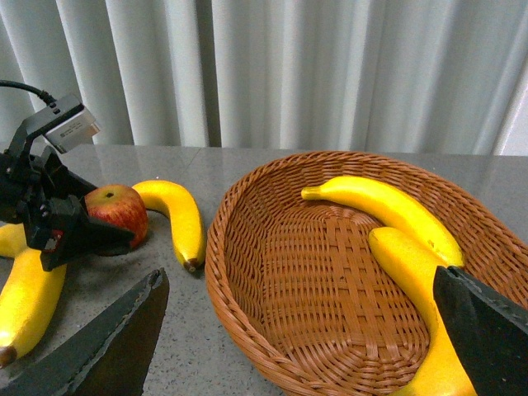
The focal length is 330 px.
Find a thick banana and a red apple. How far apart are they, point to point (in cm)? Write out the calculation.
Thick banana: at (374, 197), depth ≈ 37.2 cm
Red apple: at (116, 204), depth ≈ 33.5 cm
Offset across the image ≈ 27.7 cm
Depth offset = 37.2 - 33.5 = 3.7 cm
Distance = sqrt(offset across the image^2 + depth offset^2) = sqrt(27.7^2 + 3.7^2) = 27.9 cm
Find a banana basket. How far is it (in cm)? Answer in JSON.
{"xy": [303, 297], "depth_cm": 28.4}
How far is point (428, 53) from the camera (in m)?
0.55
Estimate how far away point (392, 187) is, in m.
0.38
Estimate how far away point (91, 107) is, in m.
0.61
